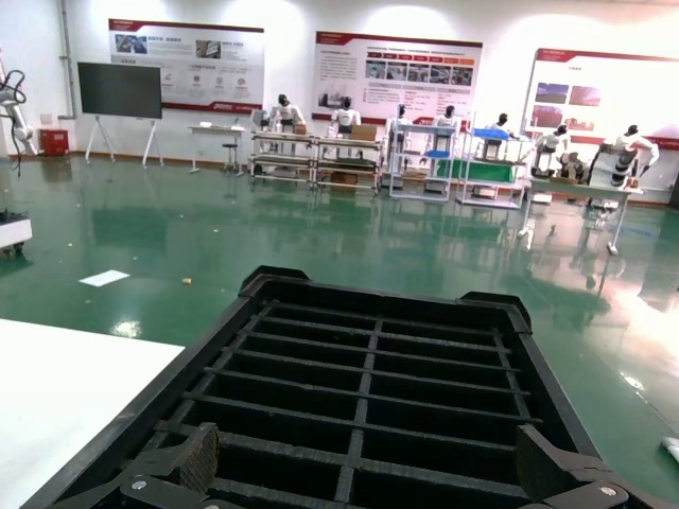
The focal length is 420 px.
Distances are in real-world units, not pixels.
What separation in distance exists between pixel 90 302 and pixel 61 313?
0.160 meters

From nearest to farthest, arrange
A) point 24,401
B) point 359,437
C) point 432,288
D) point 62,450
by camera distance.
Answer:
1. point 359,437
2. point 62,450
3. point 24,401
4. point 432,288

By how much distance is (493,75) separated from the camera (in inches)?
232.24

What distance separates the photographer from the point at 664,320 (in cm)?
273.0

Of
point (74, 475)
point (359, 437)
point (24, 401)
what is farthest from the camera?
point (24, 401)

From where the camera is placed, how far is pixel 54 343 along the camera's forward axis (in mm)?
626

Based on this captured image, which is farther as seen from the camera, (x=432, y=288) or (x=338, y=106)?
(x=338, y=106)

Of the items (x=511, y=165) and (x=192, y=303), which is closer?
(x=192, y=303)

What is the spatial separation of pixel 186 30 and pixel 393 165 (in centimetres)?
386.1

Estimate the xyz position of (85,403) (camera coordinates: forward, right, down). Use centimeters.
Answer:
(50.6, -31.5, 18.0)

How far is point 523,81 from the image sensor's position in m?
5.842

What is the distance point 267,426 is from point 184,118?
716.6 cm

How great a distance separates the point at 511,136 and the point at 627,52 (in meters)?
1.878

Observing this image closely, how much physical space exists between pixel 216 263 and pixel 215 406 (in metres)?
2.805

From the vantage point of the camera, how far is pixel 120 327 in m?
2.076

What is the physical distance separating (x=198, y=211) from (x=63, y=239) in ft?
4.551

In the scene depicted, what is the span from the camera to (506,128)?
19.592 ft

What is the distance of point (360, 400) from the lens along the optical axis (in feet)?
1.170

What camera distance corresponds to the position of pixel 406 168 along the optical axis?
610.6 centimetres

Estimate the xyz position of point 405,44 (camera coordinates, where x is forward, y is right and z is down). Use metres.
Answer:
(6.028, 0.934, -3.112)

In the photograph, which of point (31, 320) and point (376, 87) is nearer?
point (31, 320)

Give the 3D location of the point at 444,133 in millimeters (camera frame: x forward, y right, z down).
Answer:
(5878, 1448, -1759)

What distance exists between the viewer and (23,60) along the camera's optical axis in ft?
20.120
